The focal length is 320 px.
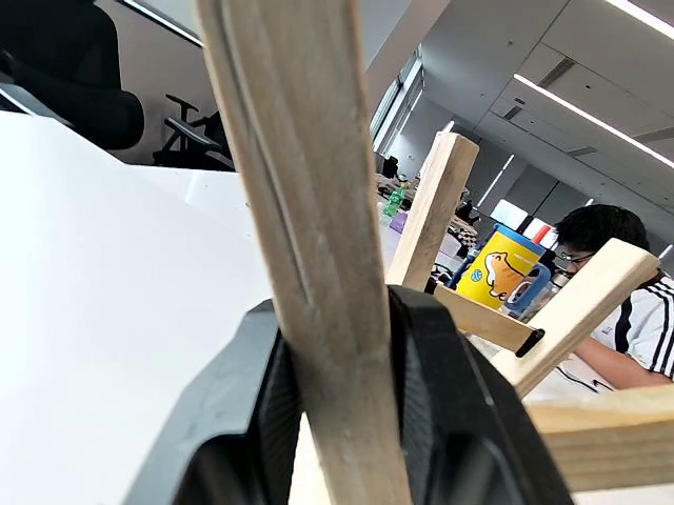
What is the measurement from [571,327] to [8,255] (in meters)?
0.428

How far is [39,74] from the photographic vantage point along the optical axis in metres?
0.970

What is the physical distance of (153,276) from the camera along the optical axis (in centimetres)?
30.0

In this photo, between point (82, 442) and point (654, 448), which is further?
point (82, 442)

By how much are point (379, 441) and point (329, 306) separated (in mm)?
39

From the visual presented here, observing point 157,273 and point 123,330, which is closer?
point 123,330

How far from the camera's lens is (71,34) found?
43.06 inches

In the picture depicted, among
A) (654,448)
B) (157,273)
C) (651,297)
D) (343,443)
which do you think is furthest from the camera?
(651,297)

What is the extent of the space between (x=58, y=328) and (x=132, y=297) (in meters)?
0.058

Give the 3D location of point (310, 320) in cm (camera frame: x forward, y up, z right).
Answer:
(6.6, -0.9, -0.7)

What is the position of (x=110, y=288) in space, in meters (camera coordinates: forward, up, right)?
(0.263, -0.011, -0.192)

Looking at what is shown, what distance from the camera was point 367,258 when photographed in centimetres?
6.2

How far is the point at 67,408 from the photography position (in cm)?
17.6

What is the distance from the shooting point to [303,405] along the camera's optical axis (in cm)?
7.6

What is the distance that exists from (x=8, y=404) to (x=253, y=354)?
0.192 meters

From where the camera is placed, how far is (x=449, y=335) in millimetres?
66

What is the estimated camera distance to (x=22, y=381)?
175mm

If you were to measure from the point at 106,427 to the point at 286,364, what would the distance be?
17.5cm

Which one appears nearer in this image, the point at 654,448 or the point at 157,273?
the point at 654,448

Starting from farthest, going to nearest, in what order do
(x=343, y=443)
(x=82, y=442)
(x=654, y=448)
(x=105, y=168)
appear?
(x=105, y=168) > (x=82, y=442) > (x=654, y=448) > (x=343, y=443)

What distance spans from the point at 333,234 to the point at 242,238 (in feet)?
1.397

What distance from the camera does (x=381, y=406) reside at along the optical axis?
2.90 inches

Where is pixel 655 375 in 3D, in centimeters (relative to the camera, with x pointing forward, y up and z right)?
(83.2, -26.1, 82.0)
